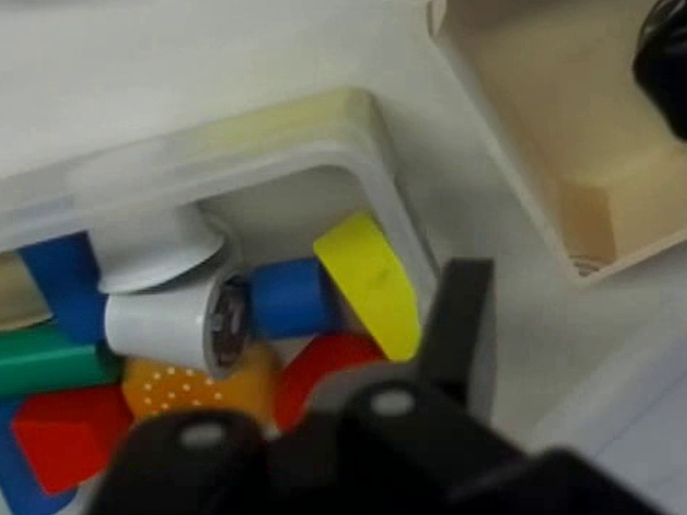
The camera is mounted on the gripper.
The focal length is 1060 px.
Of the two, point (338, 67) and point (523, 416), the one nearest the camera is point (338, 67).
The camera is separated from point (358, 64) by forty-three centimetres.
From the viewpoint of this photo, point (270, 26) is forty-two centimetres away.
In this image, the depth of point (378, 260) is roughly forty-five centimetres.
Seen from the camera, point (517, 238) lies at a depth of forty-six centimetres.
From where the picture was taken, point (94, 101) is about forty-five centimetres away.
